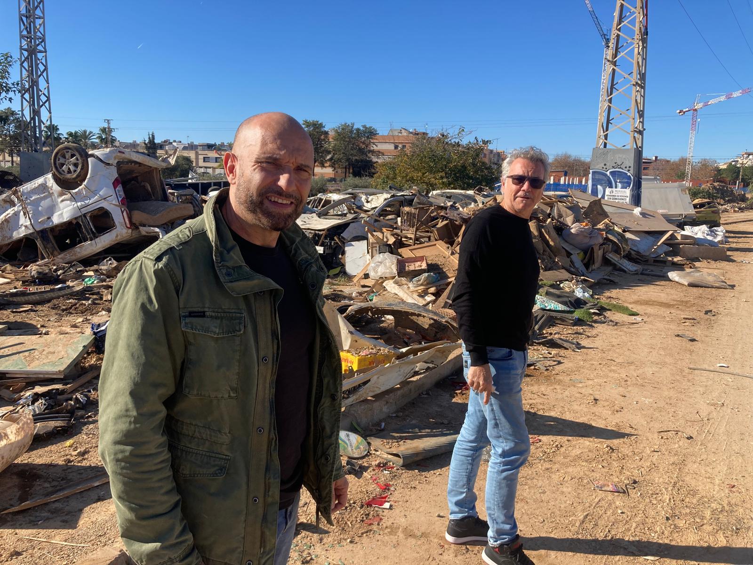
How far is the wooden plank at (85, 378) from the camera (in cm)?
541.4
